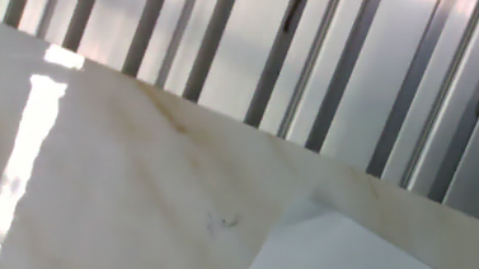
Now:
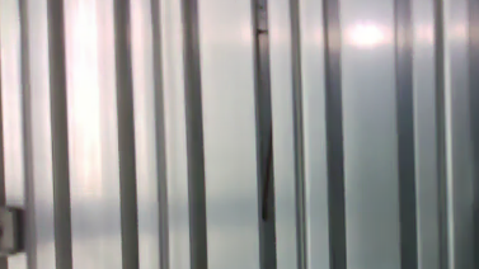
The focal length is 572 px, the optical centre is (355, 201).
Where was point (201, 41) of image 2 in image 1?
out of view
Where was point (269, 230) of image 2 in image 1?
[286, 40]
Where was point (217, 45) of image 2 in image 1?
out of view
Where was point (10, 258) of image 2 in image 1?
out of view
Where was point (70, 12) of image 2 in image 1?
out of view
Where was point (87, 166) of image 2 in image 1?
out of view
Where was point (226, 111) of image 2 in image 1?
out of view
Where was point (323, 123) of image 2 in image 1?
out of view
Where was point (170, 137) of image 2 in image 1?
out of view
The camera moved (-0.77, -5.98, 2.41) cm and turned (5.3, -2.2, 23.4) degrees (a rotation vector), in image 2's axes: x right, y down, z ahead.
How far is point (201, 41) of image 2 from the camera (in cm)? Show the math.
Match in image 1: out of view, so can't triangulate
Estimated depth: about 32.6 cm
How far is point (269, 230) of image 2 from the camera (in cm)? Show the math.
Match in image 1: (286, 40)
Lens distortion: small
With the camera's turn undone = (286, 40) rotated by (-5.3, 2.2, -23.4) degrees = (262, 130)
Parallax in y = 130 - 230 = -100 px
Pixels from centre = 130 - 201 = -71 px
Depth = (focal length * move down - pixels from centre * move ahead) / parallax = (572 * (-5.98) - (-71) * 2.41) / (-100) = (-3420.56 - (-171.11)) / (-100) = -3249.45 / (-100) = 32.5 cm
